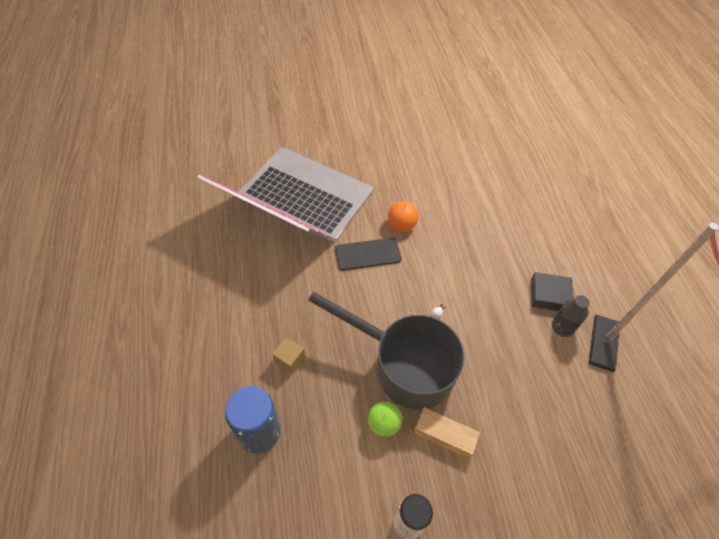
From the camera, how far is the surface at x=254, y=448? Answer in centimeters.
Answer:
97.2
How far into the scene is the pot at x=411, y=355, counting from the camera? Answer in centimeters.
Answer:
112.0
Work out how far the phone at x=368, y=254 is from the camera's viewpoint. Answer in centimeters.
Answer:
126.0
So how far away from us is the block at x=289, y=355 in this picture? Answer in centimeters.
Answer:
106.7
